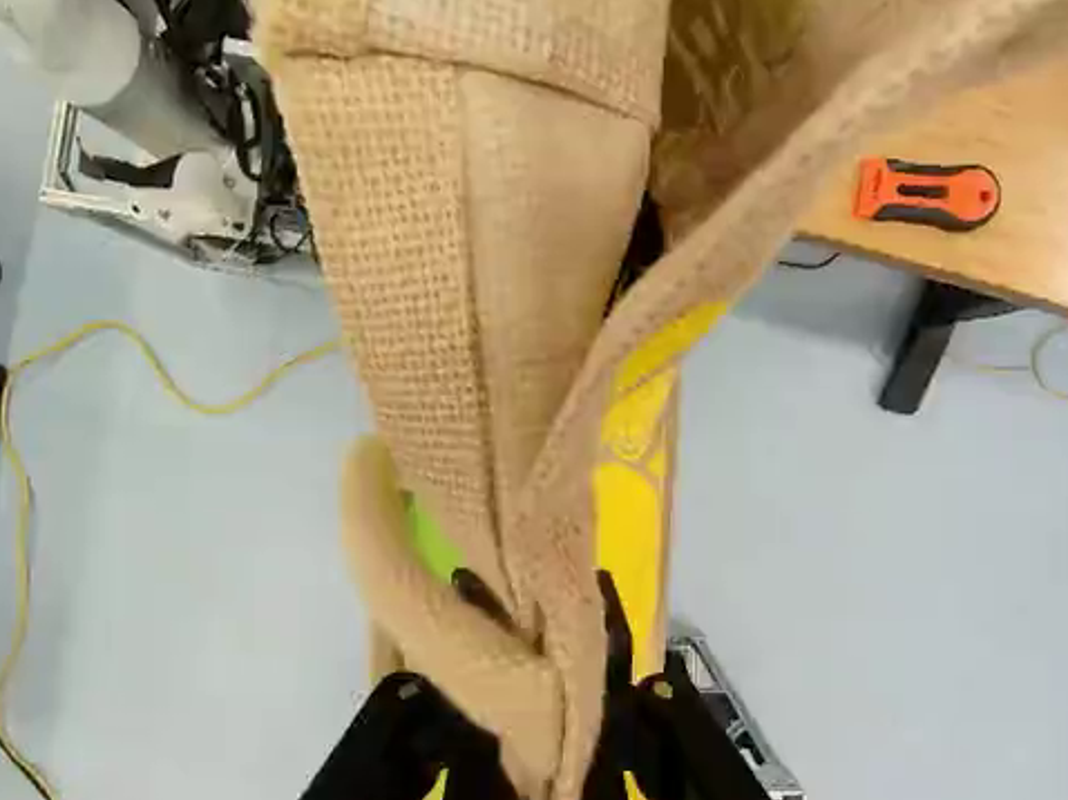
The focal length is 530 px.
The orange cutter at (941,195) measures 46 mm across.
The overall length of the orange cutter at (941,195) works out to 107 mm.
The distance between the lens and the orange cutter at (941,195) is 419 mm.
